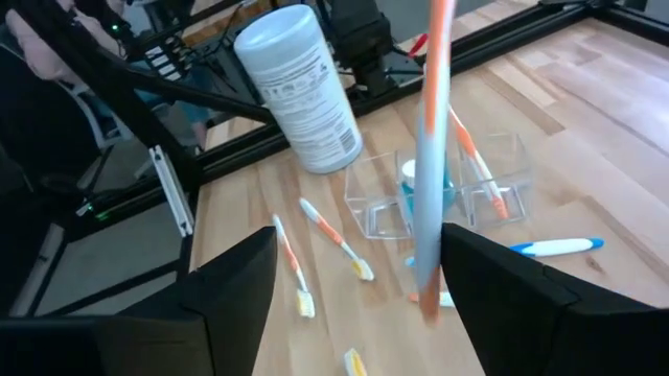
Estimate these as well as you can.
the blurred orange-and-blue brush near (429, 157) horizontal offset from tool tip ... 1.9cm to the right
